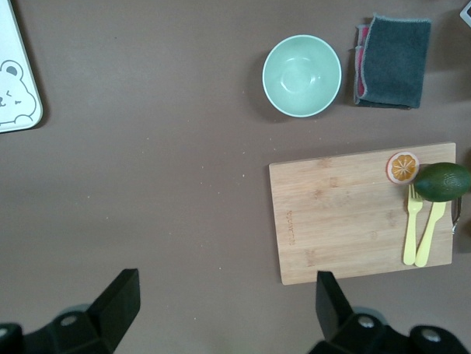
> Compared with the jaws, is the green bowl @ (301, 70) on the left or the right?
right
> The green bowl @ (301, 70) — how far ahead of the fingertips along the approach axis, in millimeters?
345 mm
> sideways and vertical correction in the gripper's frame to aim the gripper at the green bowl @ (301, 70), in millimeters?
right by 96 mm, up by 180 mm
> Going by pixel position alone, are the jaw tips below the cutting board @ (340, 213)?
yes
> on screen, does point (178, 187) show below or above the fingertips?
above
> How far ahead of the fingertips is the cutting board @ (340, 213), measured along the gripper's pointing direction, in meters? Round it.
0.37 m
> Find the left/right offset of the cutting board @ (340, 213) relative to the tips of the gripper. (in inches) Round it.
right by 7 in
